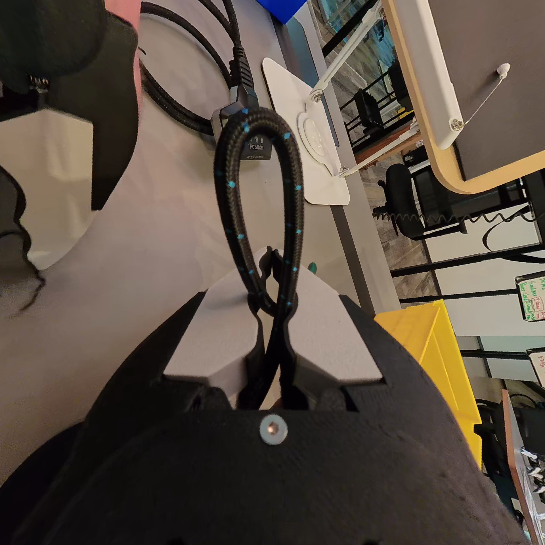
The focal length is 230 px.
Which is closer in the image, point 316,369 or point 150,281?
point 316,369

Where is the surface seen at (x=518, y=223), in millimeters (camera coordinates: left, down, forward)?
(-3211, -635, 2985)

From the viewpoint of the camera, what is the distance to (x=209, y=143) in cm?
23.6

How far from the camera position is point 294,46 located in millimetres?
418

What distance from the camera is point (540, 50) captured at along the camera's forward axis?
252mm

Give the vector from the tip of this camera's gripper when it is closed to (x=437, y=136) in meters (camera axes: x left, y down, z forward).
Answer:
(-0.181, -0.135, 0.099)

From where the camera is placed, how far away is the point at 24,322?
0.12 m

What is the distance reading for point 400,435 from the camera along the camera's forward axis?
0.161ft

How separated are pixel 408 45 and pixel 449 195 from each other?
183.0 cm

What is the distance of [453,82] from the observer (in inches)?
9.73

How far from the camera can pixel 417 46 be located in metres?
0.23

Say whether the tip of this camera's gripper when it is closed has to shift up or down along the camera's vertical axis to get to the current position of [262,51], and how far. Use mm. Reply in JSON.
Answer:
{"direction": "up", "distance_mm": 316}

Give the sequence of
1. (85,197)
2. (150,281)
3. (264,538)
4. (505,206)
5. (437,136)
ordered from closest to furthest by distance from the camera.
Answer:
(264,538) < (85,197) < (150,281) < (437,136) < (505,206)

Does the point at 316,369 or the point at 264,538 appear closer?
the point at 264,538

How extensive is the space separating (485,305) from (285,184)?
4.88 metres

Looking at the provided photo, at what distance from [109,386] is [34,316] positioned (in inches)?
4.28

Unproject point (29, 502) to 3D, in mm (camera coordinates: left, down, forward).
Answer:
(107, 102, 101)

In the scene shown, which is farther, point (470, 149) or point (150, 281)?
point (470, 149)

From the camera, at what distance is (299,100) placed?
0.38 m

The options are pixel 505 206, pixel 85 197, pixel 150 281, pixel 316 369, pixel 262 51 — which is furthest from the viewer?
pixel 505 206

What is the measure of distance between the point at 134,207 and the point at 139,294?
6.6 cm

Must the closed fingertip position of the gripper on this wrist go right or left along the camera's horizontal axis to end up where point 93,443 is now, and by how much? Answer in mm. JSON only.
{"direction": "left", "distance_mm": 40}

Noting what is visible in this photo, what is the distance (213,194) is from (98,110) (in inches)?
5.77

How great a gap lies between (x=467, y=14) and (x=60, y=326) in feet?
1.51

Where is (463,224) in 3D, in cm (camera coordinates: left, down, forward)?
(-121.2, -30.5, 145.0)

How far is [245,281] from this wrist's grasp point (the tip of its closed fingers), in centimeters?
7.3

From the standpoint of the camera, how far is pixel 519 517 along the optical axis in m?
1.47
